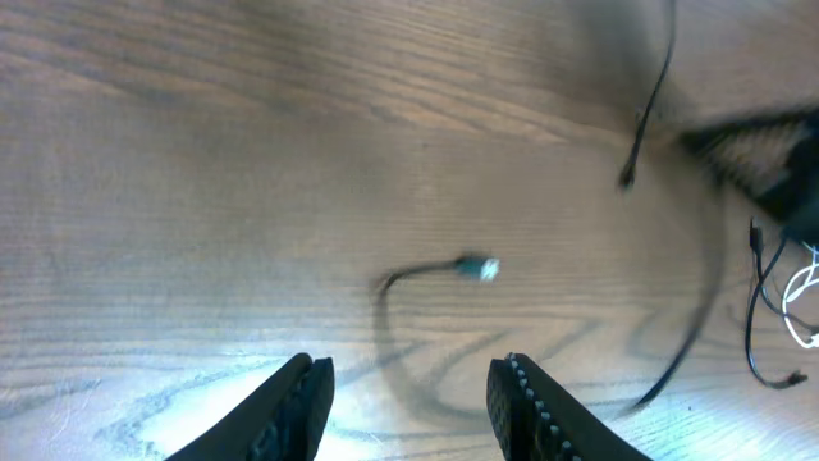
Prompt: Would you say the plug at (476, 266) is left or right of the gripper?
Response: right

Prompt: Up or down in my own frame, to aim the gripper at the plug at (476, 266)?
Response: down

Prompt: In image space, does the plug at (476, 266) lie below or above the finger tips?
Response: above

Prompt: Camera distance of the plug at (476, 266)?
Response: ~364 millimetres

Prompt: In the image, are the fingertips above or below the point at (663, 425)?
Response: above

